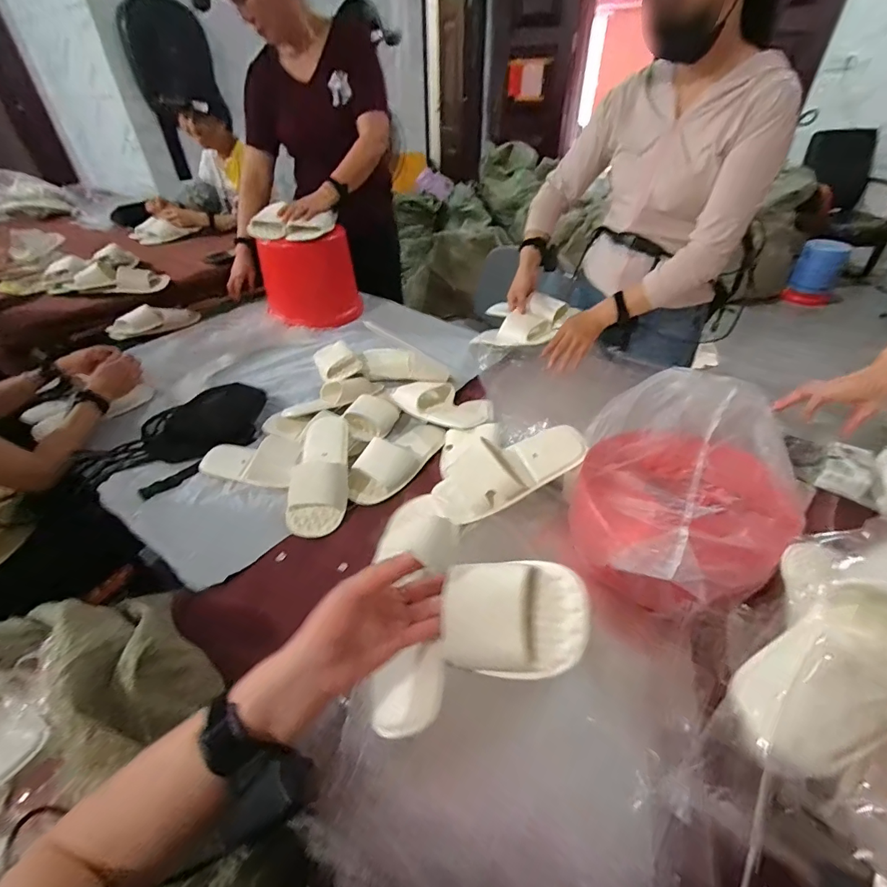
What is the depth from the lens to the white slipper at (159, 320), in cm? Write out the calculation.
Opposite edges: (105, 330), (199, 313)
Physical size across the view ≈ 28.0 cm
Size in the image = √((199 - 105)² + (330 - 313)²) = 96 px
Focal length ≈ 430 px
Depth = focal length · physical size / size in the image = 430 · 28.0 / 96 = 125.4 cm
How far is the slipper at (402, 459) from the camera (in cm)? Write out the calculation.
Opposite edges: (428, 424), (355, 503)
Physical size across the view ≈ 21.0 cm
Size in the image = √((428 - 355)² + (503 - 424)²) = 108 px
Depth = focal length · physical size / size in the image = 430 · 21.0 / 108 = 83.6 cm
